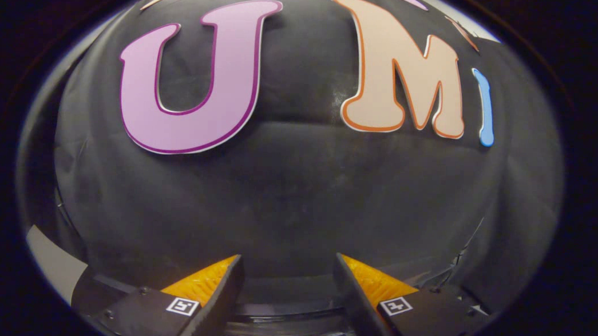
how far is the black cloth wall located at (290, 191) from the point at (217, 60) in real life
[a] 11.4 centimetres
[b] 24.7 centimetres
b
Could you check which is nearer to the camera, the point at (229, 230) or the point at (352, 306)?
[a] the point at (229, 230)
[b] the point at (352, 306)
b
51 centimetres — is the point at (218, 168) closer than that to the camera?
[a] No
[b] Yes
b
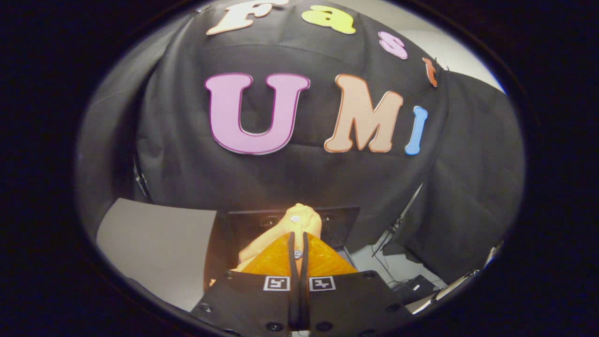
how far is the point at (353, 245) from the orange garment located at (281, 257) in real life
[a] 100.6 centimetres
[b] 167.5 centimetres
a
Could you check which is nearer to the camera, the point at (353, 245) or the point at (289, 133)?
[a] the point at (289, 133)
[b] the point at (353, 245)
a
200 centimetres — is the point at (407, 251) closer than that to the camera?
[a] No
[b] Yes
b
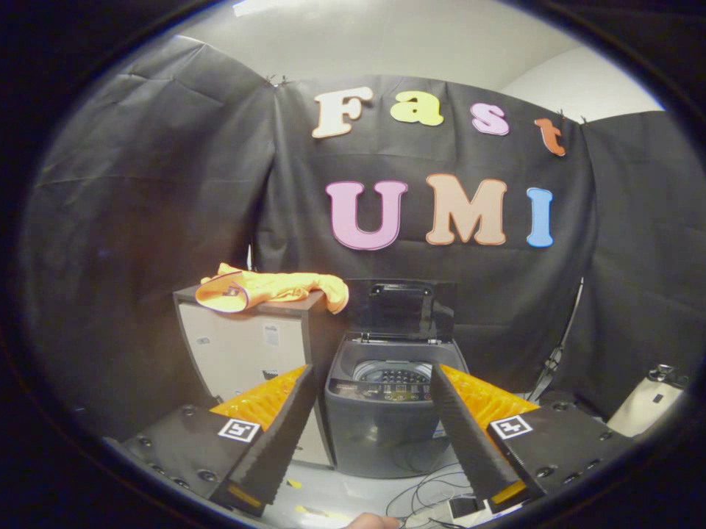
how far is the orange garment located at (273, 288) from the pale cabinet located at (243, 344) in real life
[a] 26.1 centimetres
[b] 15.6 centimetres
b
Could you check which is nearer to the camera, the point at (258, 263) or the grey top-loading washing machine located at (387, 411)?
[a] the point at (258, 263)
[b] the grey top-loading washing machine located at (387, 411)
b
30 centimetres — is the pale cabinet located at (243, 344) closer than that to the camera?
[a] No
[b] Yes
a
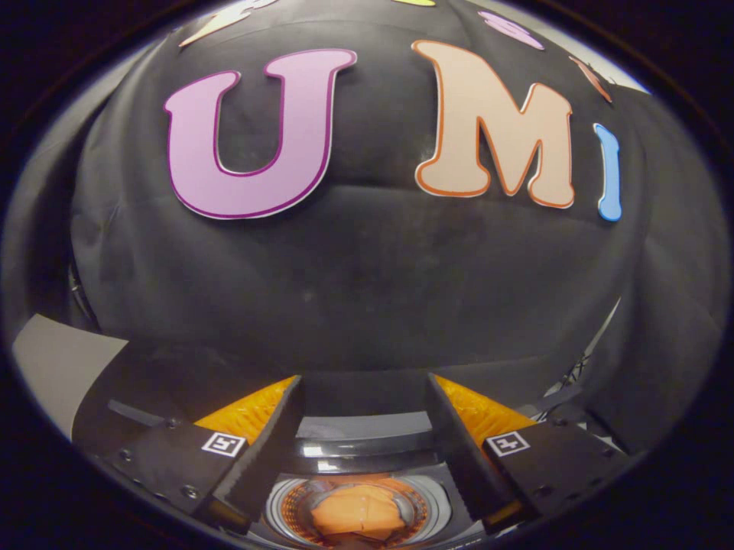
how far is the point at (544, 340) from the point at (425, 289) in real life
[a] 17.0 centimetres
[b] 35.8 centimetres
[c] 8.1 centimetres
b
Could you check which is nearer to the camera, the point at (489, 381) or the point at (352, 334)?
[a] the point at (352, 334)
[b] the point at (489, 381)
a
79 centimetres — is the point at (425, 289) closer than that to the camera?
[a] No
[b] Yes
b
